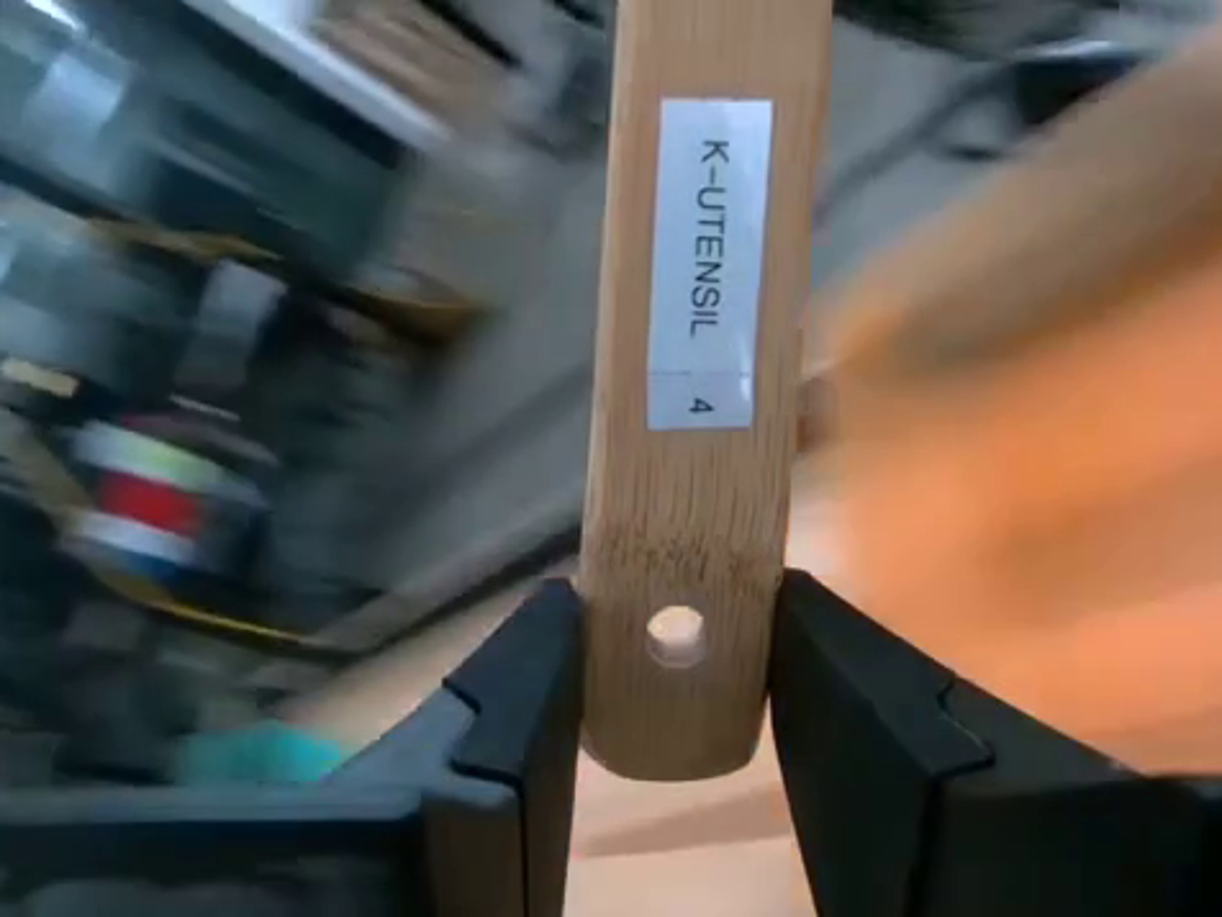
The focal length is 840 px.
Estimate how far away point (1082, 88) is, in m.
0.228
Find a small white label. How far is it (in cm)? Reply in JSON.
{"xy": [714, 129], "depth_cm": 8.9}
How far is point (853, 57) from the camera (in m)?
1.971
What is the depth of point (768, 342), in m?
0.093
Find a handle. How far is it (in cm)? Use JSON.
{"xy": [720, 60], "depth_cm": 8.8}
